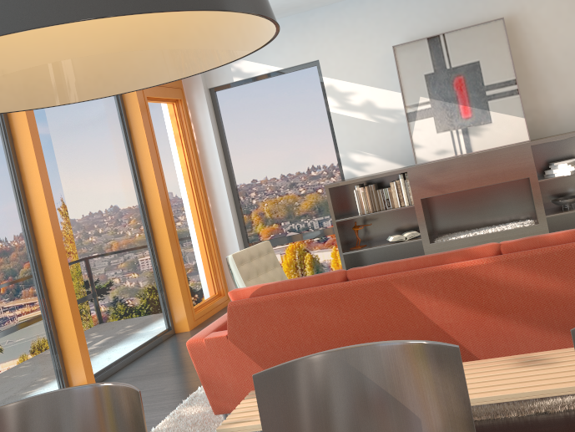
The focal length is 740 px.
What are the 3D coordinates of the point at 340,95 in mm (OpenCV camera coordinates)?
(614, -1381, 8452)

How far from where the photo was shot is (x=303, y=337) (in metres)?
3.81

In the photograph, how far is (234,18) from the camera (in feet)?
3.84

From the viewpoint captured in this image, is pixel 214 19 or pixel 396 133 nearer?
pixel 214 19

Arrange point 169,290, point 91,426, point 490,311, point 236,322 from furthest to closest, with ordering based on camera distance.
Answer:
point 169,290 → point 236,322 → point 490,311 → point 91,426

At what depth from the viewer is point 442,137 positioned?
788 cm

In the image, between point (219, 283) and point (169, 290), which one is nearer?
point (169, 290)

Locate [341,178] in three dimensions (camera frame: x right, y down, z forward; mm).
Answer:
(633, -439, 8614)

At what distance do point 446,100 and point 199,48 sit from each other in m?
6.96

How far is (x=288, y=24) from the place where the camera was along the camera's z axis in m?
8.52

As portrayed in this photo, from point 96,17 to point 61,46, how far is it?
55 cm

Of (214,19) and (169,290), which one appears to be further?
(169,290)

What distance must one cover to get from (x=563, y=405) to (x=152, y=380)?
3413 mm

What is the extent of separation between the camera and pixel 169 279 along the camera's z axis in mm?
7713

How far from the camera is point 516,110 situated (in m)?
7.66

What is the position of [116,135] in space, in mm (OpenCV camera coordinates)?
(-1717, -805, 7413)

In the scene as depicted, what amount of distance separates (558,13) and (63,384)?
606 cm

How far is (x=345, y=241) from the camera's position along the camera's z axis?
26.8 ft

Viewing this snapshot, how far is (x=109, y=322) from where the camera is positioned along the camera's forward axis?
6.67 meters

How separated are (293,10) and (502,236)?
11.0 feet

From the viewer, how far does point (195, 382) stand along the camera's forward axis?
562 centimetres

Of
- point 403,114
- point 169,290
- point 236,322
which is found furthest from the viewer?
point 403,114

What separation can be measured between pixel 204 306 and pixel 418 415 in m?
6.76
